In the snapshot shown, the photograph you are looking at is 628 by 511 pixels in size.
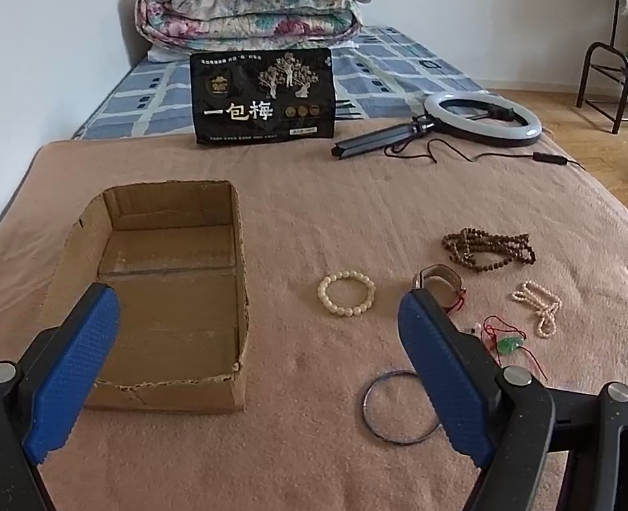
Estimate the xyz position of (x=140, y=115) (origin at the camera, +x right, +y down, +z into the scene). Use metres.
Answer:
(-0.373, -0.295, 0.779)

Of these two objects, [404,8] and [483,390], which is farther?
[404,8]

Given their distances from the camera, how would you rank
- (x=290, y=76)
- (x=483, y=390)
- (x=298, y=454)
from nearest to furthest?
(x=483, y=390)
(x=298, y=454)
(x=290, y=76)

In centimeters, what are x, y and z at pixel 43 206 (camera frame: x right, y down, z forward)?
(-38.7, -5.7, 48.9)

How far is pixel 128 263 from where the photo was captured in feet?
1.362

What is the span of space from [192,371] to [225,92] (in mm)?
446

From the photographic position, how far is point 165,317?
1.201 ft

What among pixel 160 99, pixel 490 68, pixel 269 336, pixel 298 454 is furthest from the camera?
pixel 490 68

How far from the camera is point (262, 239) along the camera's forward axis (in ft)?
1.535

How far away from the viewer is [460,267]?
1.426 ft

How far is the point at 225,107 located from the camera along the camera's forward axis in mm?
598

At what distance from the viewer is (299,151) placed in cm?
62.7

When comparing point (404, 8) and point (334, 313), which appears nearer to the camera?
point (334, 313)

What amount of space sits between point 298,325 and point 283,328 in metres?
0.014

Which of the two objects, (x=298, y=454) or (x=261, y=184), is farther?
(x=261, y=184)

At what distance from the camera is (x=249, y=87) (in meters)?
0.597

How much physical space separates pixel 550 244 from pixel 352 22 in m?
1.005

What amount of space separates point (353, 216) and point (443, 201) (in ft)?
0.436

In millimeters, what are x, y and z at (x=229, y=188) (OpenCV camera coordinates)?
(-94, -75, 445)

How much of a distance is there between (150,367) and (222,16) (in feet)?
3.602

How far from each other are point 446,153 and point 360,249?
29.1 cm

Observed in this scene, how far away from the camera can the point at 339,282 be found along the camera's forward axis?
0.420 metres

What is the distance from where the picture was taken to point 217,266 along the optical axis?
424 mm
